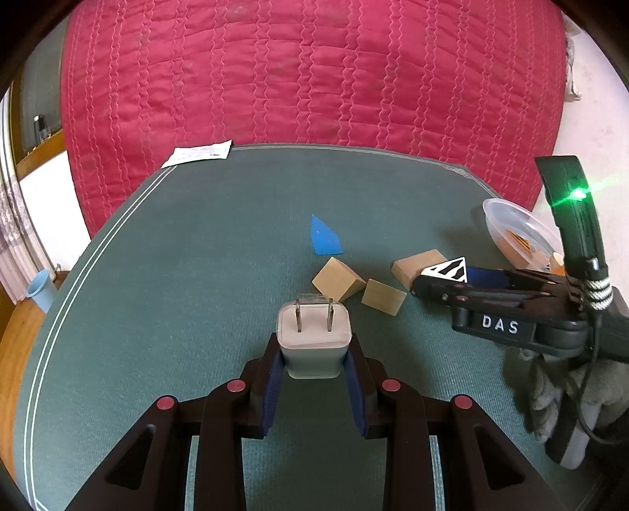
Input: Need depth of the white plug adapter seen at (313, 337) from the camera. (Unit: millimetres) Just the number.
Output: 96
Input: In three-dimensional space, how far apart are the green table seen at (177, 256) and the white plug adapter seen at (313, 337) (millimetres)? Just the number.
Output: 184
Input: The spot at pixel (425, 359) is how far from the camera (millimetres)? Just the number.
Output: 154
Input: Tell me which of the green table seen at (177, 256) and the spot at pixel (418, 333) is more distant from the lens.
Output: green table seen at (177, 256)
